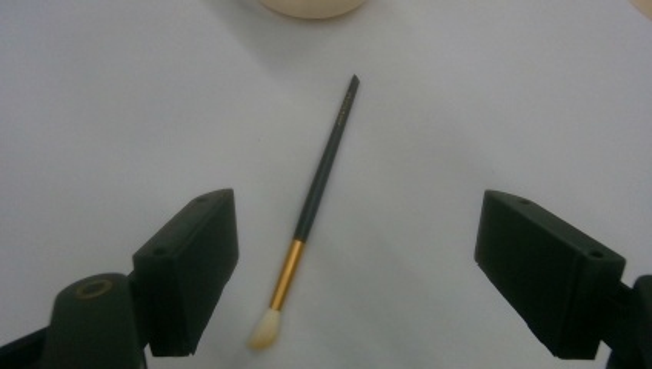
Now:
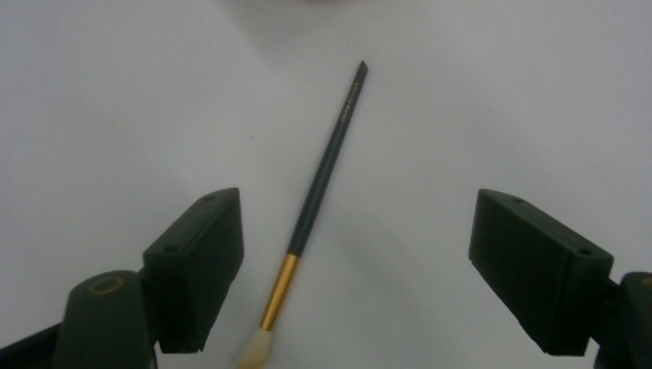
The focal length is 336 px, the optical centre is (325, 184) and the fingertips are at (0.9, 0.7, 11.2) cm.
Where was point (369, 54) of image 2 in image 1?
[361, 69]
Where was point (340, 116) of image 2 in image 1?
[336, 122]
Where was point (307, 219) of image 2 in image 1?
[310, 210]
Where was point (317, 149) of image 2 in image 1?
[316, 151]
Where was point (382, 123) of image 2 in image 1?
[374, 128]
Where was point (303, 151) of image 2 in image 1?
[304, 153]
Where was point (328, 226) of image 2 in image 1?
[329, 218]
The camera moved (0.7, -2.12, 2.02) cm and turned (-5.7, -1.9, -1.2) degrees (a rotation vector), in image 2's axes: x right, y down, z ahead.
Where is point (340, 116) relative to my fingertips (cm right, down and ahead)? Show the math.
Match in image 1: (336, 122)
Lens distortion: small
Without the rotation = (336, 122) rotated by (5.7, 1.9, 1.2) degrees = (349, 87)
Disparity in y = 87 - 116 = -29 px
Pixels from centre = 87 - 184 = -97 px
Depth = (focal length * move down - pixels from centre * move ahead) / disparity = (336 * (-2.12) - (-97) * 2.02) / (-29) = (-712.32 - (-195.94)) / (-29) = -516.38 / (-29) = 17.8 cm
Right of the camera = (x - centre x) * depth / focal length = (340 - 325) * 17.8 / 336 = 0.8 cm
Down from the camera = (y - centre y) * depth / focal length = (116 - 184) * 17.8 / 336 = -3.6 cm
Offset = (right, down, depth) - fingertips = (0.8, -3.6, 17.8) - (0.9, 0.7, 11.2) = (-0.1, -4.3, 6.6) cm
Would closing now pinch that exact spot? no
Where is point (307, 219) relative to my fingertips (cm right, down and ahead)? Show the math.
Match in image 1: (310, 210)
Lens distortion: small
Without the rotation = (310, 210) rotated by (5.7, 1.9, 1.2) degrees = (321, 176)
Disparity in y = 176 - 219 = -43 px
Pixels from centre = 176 - 184 = -8 px
Depth = (focal length * move down - pixels from centre * move ahead) / disparity = (336 * (-2.12) - (-8) * 2.02) / (-43) = (-712.32 - (-16.16)) / (-43) = -696.16 / (-43) = 16.2 cm
Right of the camera = (x - centre x) * depth / focal length = (307 - 325) * 16.2 / 336 = -0.9 cm
Down from the camera = (y - centre y) * depth / focal length = (219 - 184) * 16.2 / 336 = 1.7 cm
Offset = (right, down, depth) - fingertips = (-0.9, 1.7, 16.2) - (0.9, 0.7, 11.2) = (-1.8, 1.0, 5.0) cm
Would closing now pinch that exact spot? no
